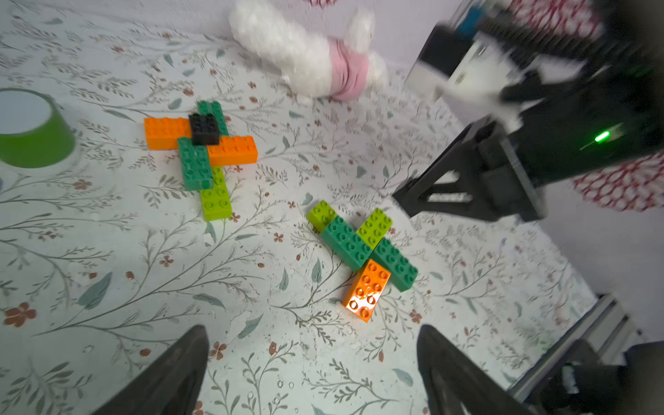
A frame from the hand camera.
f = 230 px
**Question:** what sideways move puts the gripper in line with the lime green studded brick at (372, 231) in mm? Format: JSON Use signs: + is right.
**Answer:** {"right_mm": 79}

**Question:** Does the TCP fall short of the orange brick at (370, 283) after 300 millimetres along its heading? Format: JSON
**Answer:** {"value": false}

**Question:** Along the approach direction, how far is the lime green studded brick at (372, 231) past the fingertips in mm? Format: JSON
**Answer:** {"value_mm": 214}

**Question:** Must the jaws be moved left so they line up with the orange brick at (370, 283)? Format: JSON
**Answer:** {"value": false}

**Question:** Approach-axis distance from fingertips to the small black square brick at (204, 123), please. Measure in mm. Format: JSON
**Answer:** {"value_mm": 241}

